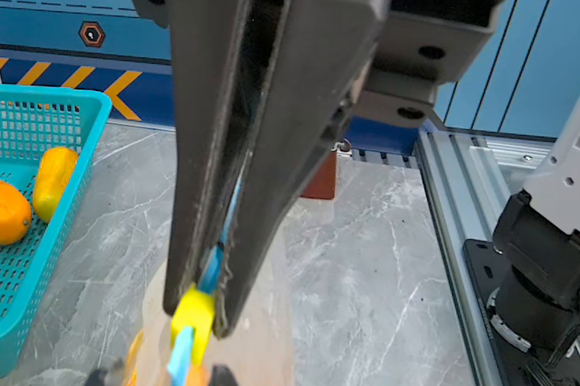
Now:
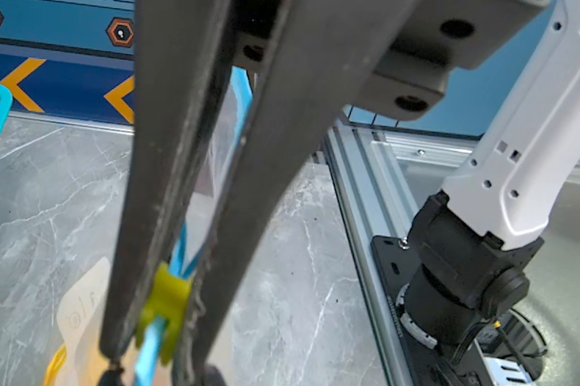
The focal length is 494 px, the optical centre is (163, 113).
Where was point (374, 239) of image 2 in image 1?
[467, 242]
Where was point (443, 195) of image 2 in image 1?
[524, 194]
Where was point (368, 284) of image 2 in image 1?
[458, 285]
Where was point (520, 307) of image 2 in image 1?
out of view
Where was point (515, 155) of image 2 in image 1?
out of view
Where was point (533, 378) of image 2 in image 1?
out of view
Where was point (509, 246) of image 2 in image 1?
out of view
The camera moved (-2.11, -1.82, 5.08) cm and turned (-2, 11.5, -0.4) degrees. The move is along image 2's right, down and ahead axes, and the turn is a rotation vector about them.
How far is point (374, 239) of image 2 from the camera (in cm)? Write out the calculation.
Same point in image 1: (467, 242)
Lens distortion: small, but non-square pixels can throw off triangulation
Depth ≈ 57.0 cm
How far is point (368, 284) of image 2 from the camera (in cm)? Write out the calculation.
Same point in image 1: (458, 285)
Lens distortion: small, but non-square pixels can throw off triangulation
Depth ≈ 53.3 cm
